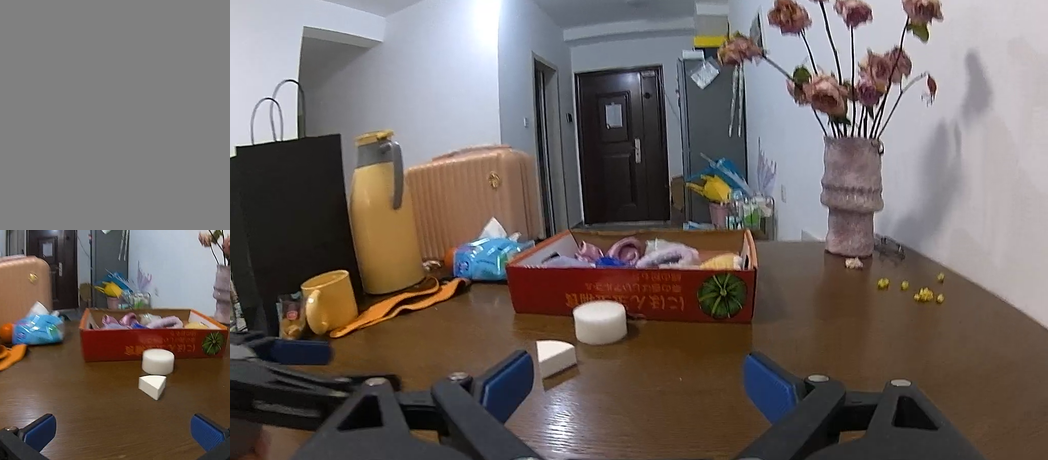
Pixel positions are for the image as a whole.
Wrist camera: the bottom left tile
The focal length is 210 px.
When you look at this picture and think about how far things are from the camera, which would you say is nearer, point (112, 260) or point (171, 430)?
point (171, 430)
Checking: how far is the red box seen at (153, 344) from my camera right now?
about 43.3 cm
How far does point (96, 336) lie from the point of view of this shot?
about 41.9 cm
What distance is there between the red box seen at (153, 344) and the brown wooden table seen at (96, 406)?
about 19.4 cm
what's the gap in depth from point (167, 325) to point (136, 258)
about 218.4 cm
Estimate the camera's range to the brown wooden table seen at (96, 406).
about 29.9 cm
Compare the depth of point (208, 279) and point (39, 283); which is closer to the camera?
point (39, 283)
